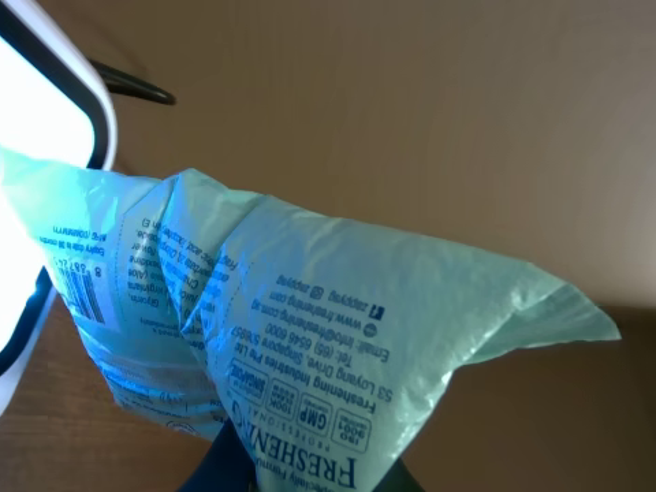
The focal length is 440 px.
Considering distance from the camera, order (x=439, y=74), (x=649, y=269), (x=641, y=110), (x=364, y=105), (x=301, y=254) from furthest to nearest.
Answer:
(x=649, y=269) → (x=641, y=110) → (x=364, y=105) → (x=439, y=74) → (x=301, y=254)

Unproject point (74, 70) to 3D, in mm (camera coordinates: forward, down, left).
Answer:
(121, -50, 72)

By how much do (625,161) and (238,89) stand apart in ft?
0.962

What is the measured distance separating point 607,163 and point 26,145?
0.375 m

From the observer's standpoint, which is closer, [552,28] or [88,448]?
[552,28]

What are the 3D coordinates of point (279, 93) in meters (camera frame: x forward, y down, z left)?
(0.253, -0.088, 0.028)

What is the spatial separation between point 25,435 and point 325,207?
0.258 meters

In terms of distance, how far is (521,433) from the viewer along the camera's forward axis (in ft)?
2.636

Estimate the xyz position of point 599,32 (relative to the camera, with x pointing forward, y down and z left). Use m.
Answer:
(0.226, -0.107, -0.135)

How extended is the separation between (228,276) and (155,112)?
222 millimetres

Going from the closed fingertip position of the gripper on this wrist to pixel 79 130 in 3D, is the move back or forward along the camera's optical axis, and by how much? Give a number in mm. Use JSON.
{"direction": "forward", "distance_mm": 32}

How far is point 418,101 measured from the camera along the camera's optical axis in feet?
0.863

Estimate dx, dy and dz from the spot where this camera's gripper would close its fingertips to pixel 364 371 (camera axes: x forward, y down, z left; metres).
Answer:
(-0.027, -0.016, -0.010)

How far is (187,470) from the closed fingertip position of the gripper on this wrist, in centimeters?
37.6

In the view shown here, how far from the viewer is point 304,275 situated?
2.96 inches

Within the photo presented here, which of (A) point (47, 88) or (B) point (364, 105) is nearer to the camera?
(A) point (47, 88)

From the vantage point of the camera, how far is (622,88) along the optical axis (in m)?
0.268

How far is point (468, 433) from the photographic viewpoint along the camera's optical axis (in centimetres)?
79.6

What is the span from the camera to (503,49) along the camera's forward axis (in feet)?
0.754

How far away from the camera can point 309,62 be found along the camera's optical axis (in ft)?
0.762

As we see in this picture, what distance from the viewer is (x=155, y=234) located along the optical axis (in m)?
0.090

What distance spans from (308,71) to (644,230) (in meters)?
0.411

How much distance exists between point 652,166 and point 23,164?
412 millimetres

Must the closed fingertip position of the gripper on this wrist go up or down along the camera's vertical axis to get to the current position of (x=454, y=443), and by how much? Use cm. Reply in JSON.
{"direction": "down", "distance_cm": 31.4}

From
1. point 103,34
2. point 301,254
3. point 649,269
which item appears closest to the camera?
point 301,254

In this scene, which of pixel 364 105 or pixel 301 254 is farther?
pixel 364 105

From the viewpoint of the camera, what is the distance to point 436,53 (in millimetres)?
230
